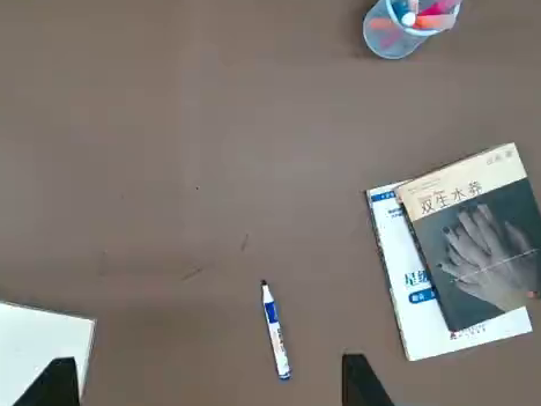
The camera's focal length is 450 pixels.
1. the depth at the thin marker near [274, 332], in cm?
60.3 cm
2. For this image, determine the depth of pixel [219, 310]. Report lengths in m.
0.607 m
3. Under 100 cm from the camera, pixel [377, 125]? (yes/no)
Yes
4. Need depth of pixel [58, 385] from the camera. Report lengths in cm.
12.1 cm
